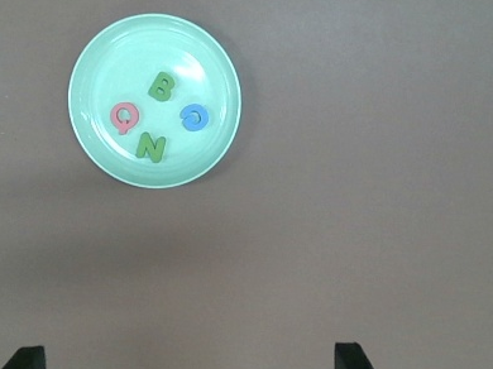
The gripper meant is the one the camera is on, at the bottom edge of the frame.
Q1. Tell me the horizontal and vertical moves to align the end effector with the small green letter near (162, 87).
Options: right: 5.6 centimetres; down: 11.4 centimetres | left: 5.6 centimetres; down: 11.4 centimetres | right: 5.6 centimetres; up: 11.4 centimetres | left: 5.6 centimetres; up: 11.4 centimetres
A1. left: 5.6 centimetres; up: 11.4 centimetres

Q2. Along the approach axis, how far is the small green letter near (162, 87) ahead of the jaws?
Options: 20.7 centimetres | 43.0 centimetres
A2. 43.0 centimetres

